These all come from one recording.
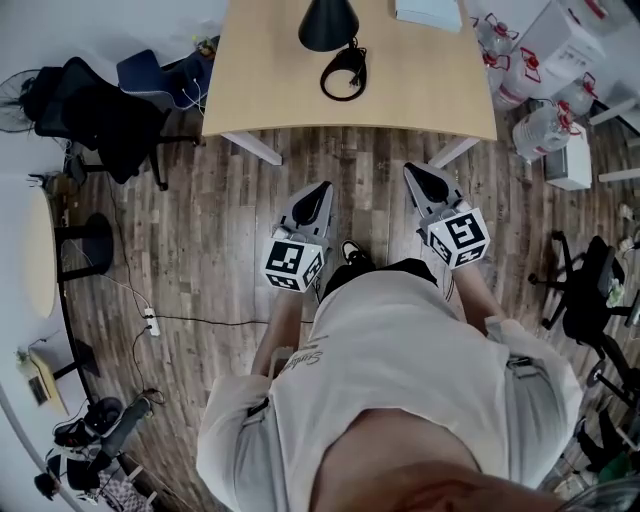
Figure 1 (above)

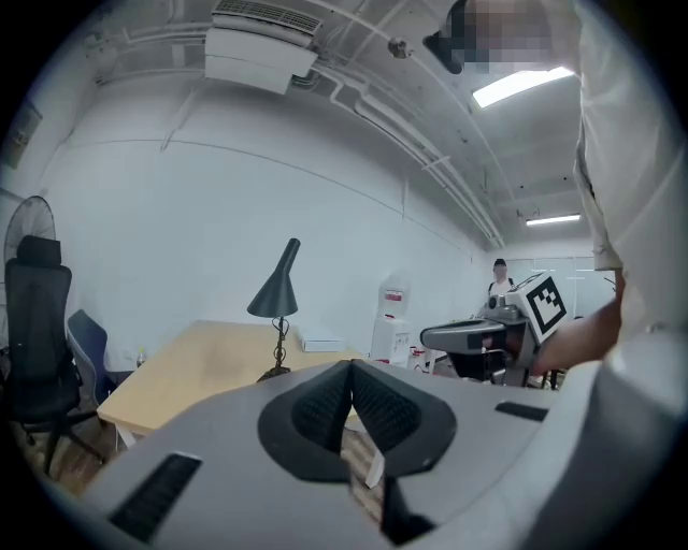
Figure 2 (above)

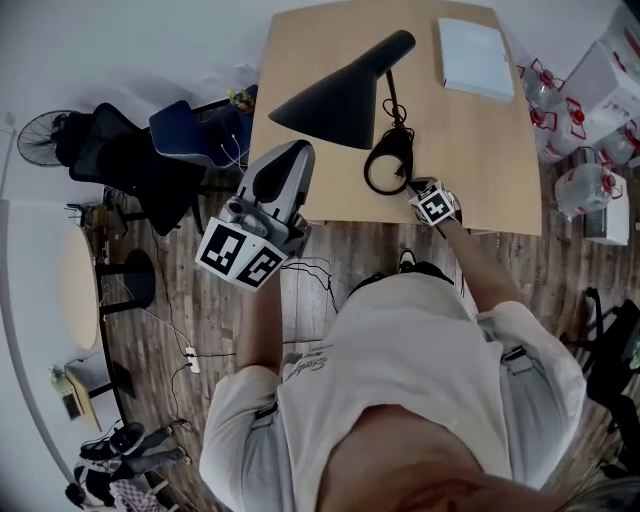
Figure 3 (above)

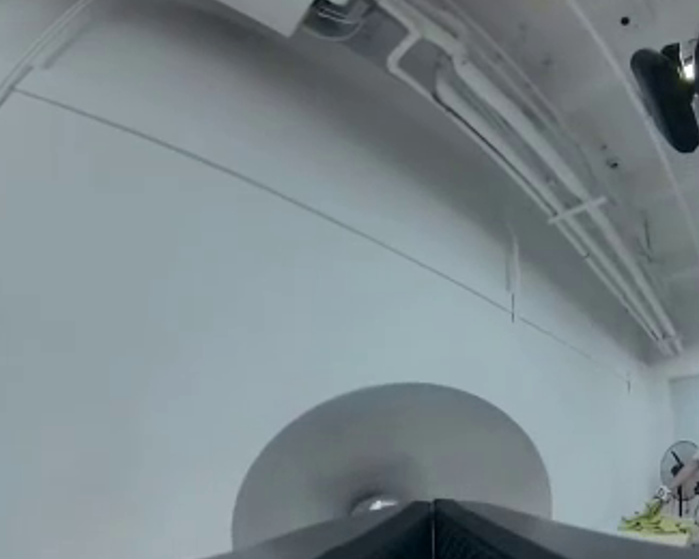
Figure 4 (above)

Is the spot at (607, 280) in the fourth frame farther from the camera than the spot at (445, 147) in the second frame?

yes

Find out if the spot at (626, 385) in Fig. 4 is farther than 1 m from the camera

yes

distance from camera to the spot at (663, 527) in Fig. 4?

1.0 m

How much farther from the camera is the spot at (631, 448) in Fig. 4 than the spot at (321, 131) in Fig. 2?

0.9 m

